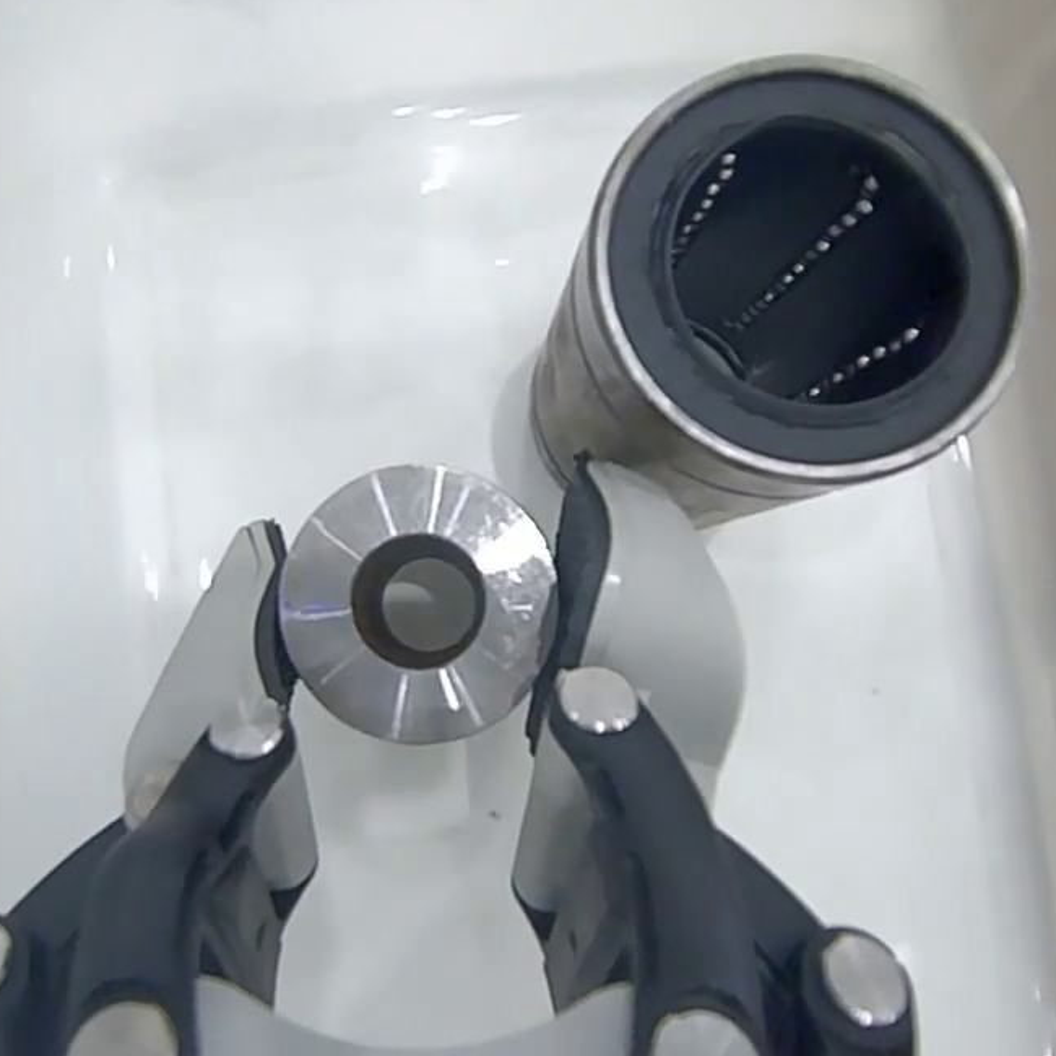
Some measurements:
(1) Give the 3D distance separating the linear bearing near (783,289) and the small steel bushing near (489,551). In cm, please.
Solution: Somewhere around 6.4 centimetres.
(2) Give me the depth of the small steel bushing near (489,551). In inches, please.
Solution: I'd estimate 4.2 inches.
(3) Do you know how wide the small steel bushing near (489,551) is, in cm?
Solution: It measures about 3.7 centimetres.
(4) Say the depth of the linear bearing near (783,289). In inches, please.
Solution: Somewhere near 4.7 inches.
